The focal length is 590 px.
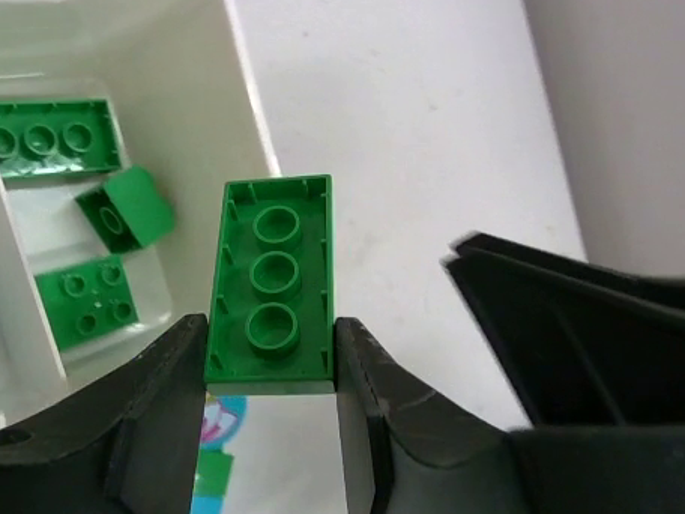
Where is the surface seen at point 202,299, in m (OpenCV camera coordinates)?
(-0.064, 0.020, 0.264)

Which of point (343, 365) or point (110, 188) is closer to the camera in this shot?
point (343, 365)

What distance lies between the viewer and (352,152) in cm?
37.9

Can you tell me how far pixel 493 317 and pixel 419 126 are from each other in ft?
0.834

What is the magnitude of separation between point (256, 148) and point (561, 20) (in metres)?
0.460

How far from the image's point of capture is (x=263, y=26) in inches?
13.31

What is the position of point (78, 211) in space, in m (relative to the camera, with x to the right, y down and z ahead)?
(-0.116, -0.020, 0.251)

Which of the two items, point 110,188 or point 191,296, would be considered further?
point 191,296

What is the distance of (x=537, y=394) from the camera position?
0.199 m

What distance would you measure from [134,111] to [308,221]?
13.7 cm

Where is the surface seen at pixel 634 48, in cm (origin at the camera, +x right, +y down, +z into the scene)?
(25.7, -18.4, 53.5)

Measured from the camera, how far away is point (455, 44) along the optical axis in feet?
1.541

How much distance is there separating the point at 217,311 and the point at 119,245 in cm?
13.3

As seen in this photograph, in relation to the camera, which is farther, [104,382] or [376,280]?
[376,280]

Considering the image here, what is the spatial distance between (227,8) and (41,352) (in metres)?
0.137

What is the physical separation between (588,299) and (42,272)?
197 millimetres

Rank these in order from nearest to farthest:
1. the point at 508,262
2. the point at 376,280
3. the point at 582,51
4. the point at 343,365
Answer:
the point at 343,365 → the point at 508,262 → the point at 376,280 → the point at 582,51

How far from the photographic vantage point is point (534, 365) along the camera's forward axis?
0.200 metres

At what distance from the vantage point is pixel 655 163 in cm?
55.4

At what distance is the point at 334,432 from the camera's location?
0.348 meters

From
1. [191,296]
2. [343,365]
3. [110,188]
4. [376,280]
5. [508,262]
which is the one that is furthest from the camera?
[376,280]

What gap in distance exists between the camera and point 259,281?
5.93 inches

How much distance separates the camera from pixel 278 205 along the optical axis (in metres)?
0.166
